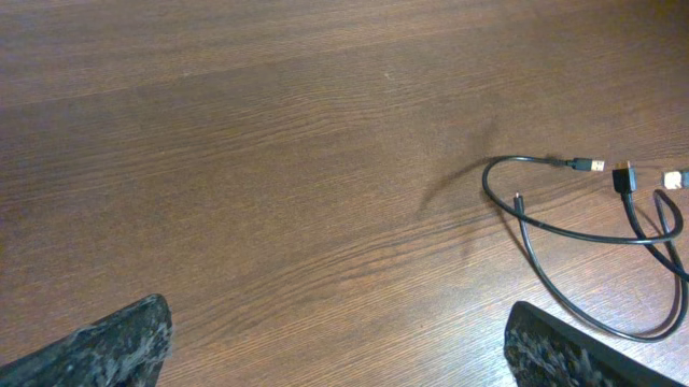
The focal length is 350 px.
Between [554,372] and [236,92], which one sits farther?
[236,92]

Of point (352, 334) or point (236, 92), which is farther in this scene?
point (236, 92)

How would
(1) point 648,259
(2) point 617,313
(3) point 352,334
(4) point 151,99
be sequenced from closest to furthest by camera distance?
(3) point 352,334, (4) point 151,99, (2) point 617,313, (1) point 648,259

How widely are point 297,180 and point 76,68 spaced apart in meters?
0.26

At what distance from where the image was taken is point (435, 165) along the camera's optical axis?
41.2 cm

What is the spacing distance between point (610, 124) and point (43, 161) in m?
0.69

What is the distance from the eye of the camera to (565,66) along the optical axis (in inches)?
20.08

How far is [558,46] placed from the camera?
52.1 cm

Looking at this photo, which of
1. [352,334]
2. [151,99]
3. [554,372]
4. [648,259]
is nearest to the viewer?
[554,372]

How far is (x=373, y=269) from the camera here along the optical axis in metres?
0.36

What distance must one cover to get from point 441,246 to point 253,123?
246mm

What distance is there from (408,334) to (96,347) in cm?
31.9

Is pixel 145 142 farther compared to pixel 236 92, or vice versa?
pixel 236 92

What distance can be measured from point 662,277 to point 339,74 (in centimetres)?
46.9

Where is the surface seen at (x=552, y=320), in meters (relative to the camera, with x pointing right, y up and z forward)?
(0.048, -0.029, 0.080)

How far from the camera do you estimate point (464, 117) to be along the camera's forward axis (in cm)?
44.3

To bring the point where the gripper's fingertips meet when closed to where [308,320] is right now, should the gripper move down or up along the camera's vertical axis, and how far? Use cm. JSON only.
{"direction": "down", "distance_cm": 8.6}

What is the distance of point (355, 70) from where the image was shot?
43.3 centimetres

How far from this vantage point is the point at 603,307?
15.60 inches

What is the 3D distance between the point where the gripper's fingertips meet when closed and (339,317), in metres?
0.26

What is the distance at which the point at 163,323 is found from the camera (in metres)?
0.09

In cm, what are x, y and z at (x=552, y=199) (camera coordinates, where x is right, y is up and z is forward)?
(25.7, -0.6, 43.0)

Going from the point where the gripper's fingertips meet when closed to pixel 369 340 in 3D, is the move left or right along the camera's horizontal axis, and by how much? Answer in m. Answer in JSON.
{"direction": "right", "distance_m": 0.025}

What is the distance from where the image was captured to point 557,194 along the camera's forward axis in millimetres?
434

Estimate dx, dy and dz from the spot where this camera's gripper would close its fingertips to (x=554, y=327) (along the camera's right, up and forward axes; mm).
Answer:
(48, 4, -18)

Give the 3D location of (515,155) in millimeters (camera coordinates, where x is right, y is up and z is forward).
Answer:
(215, 49, 440)

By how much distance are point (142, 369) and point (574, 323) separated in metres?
0.44
